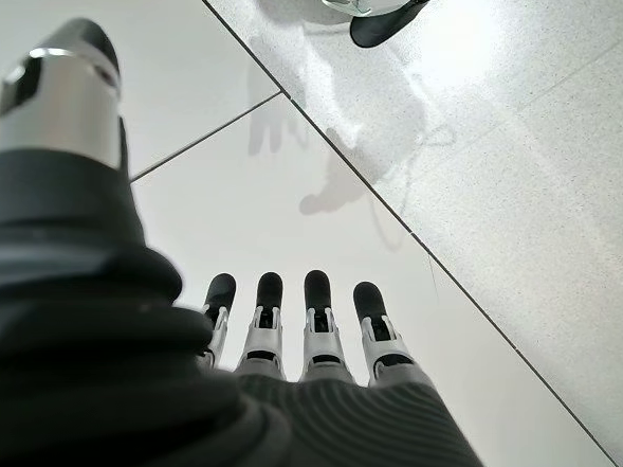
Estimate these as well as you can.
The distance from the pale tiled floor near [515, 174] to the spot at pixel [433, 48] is 10.9 in.
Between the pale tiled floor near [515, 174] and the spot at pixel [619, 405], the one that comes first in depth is the pale tiled floor near [515, 174].
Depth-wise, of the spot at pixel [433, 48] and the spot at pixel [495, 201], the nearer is the spot at pixel [433, 48].
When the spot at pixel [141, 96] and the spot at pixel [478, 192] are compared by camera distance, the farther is the spot at pixel [478, 192].
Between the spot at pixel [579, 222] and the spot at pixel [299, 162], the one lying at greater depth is the spot at pixel [579, 222].
